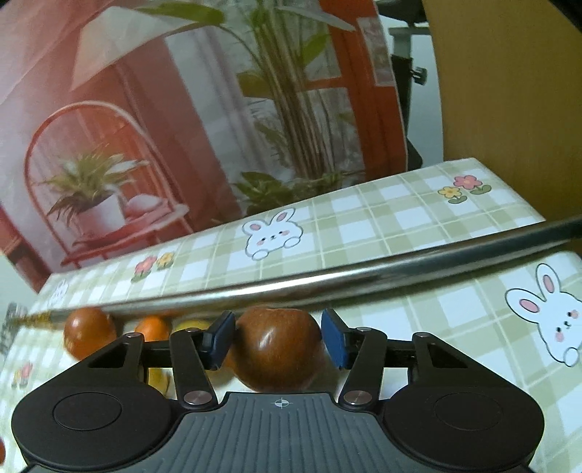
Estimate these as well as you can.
direct distance the surface at (x=466, y=100)–the dark red apple at (x=276, y=360) - 41 centimeters
camera depth of the surface at (x=102, y=455) - 3 centimeters
the metal pole at (x=327, y=280) depth - 21 centimeters
the surface at (x=367, y=170) vs the dark red apple at (x=276, y=360) closest - the dark red apple at (x=276, y=360)
more distant: the surface at (x=91, y=403) or the surface at (x=459, y=124) - the surface at (x=459, y=124)
greater camera distance (the surface at (x=162, y=361), the surface at (x=466, y=100)) - the surface at (x=466, y=100)
